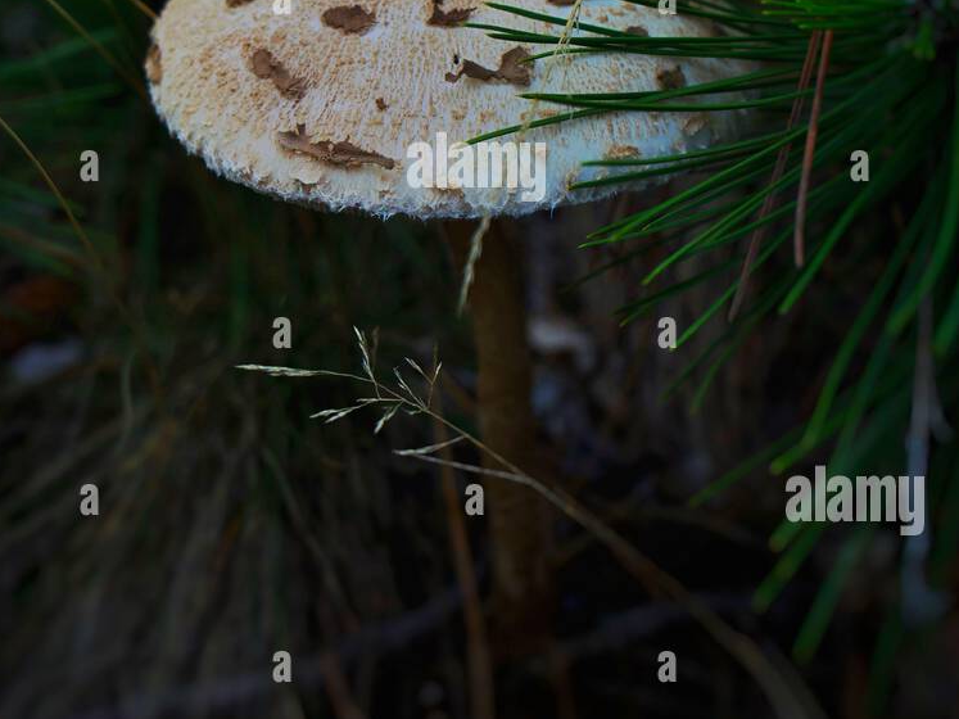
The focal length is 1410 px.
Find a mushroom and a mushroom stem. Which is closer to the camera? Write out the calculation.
Mushroom: pixel (420, 104), depth ≈ 30.3 cm
Mushroom stem: pixel (507, 437), depth ≈ 38.1 cm
Compare the depths: 30.3 < 38.1
Answer: mushroom
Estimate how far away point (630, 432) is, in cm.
46.3
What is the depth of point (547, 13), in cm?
31.8
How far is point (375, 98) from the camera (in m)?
0.304
